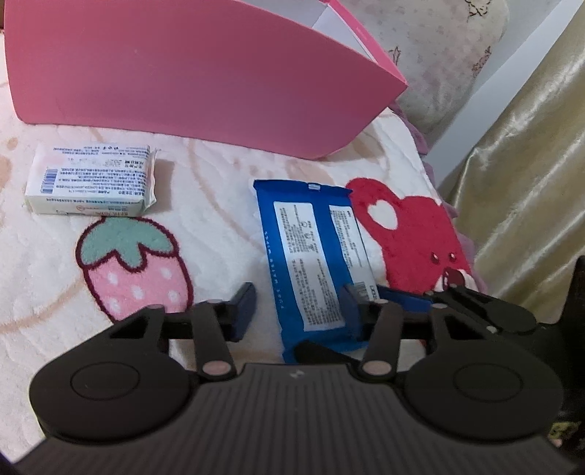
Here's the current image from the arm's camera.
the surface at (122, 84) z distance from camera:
0.125 m
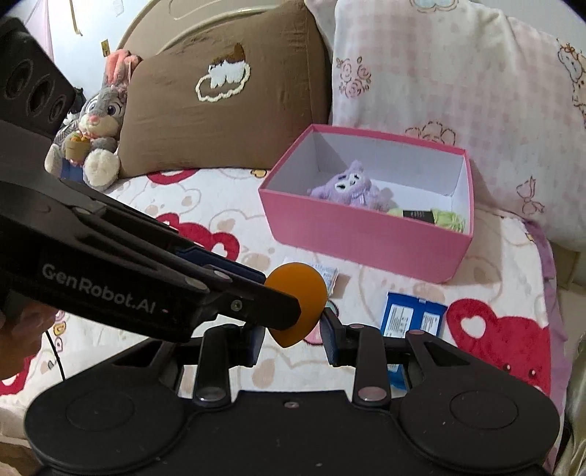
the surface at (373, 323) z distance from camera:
0.333 m
